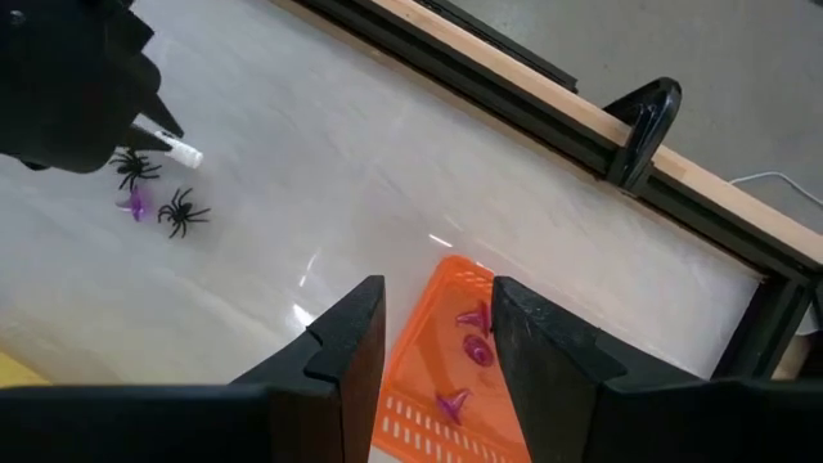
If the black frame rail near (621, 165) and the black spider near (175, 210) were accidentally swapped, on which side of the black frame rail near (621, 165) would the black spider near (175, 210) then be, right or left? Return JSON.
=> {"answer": "right"}
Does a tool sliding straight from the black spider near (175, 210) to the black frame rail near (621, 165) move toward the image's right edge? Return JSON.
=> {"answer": "yes"}
